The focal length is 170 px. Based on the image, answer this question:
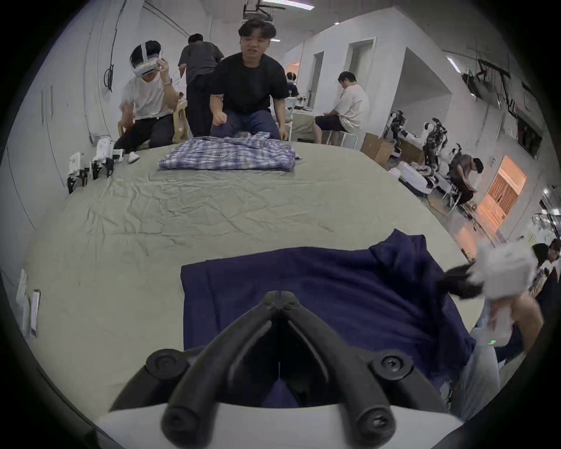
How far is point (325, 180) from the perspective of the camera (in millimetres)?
590

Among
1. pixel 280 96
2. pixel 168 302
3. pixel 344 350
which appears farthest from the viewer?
pixel 280 96

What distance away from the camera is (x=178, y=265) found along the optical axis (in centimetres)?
28.1

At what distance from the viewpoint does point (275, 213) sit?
422 mm

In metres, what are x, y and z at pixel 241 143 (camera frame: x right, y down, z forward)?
(-0.171, -0.364, 0.668)

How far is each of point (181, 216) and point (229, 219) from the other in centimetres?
13.0

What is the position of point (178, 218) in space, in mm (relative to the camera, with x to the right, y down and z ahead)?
(-255, -16, 365)

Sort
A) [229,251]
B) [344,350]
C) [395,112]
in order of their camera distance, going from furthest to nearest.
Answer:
1. [395,112]
2. [229,251]
3. [344,350]

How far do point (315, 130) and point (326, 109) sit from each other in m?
2.123

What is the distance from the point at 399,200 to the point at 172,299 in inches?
31.91

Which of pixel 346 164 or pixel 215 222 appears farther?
pixel 346 164

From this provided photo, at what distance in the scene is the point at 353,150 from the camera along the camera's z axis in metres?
0.994

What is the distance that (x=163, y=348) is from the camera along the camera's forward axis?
6.67 inches

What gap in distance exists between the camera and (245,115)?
97.2 centimetres

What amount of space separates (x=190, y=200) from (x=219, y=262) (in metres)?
0.244

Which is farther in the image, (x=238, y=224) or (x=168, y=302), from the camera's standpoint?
(x=238, y=224)

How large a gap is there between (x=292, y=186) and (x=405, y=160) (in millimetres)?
4246

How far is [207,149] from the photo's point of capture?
0.591m

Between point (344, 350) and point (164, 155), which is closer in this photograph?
point (344, 350)

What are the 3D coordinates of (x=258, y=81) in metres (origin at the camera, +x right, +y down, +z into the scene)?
(-0.137, -0.907, 0.783)

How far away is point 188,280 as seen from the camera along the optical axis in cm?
25.2

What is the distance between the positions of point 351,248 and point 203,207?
1.261 ft

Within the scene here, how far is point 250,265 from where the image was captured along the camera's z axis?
0.280m
